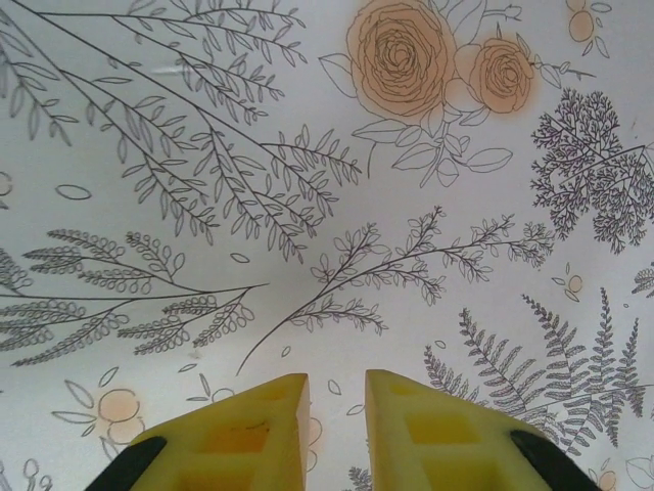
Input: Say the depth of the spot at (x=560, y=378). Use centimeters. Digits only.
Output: 17
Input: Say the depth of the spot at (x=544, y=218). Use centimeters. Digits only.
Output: 16
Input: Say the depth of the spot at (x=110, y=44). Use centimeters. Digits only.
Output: 10
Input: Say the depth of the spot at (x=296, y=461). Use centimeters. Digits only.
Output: 7
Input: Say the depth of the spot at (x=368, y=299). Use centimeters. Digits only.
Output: 14
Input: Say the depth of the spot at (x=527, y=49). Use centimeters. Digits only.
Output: 15
